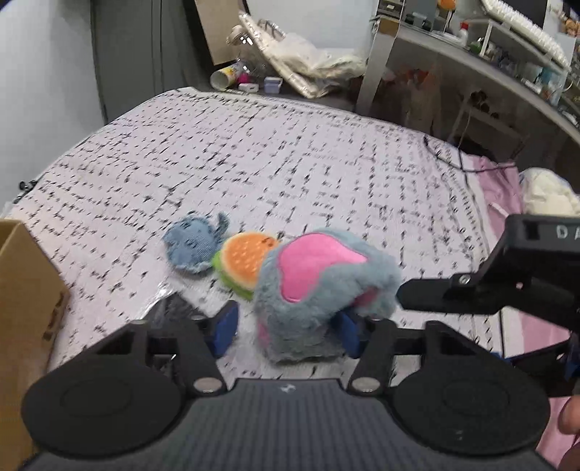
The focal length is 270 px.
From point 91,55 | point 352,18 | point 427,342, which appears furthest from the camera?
point 91,55

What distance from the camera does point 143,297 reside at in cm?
20.2

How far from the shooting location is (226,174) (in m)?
0.32

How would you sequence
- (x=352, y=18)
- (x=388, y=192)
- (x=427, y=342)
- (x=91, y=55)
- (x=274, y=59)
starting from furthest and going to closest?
(x=91, y=55), (x=352, y=18), (x=274, y=59), (x=388, y=192), (x=427, y=342)

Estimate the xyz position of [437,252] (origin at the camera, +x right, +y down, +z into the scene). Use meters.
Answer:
(0.160, 0.011, 0.257)

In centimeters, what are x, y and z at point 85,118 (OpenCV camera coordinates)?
(-114.4, -69.9, 108.4)

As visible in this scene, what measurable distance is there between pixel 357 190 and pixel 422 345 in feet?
0.88

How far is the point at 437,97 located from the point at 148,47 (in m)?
1.24

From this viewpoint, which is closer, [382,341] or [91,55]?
[382,341]

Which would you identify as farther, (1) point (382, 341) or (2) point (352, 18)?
(2) point (352, 18)

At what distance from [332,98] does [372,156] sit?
1.302 feet

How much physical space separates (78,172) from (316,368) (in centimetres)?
41.3

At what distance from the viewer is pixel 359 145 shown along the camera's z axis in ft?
1.31

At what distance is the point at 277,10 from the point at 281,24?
0.213ft

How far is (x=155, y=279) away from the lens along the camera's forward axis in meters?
0.21

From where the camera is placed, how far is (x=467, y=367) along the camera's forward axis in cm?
5.7

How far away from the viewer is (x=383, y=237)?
26.4 cm

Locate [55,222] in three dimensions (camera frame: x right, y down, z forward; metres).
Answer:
(-0.298, -0.026, 0.251)

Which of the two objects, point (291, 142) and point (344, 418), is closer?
point (344, 418)

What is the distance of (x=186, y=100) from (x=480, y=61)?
637 mm

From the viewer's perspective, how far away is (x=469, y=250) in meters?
0.27

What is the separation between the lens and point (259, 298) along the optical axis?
151mm

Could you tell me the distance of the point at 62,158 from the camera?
1.084 feet
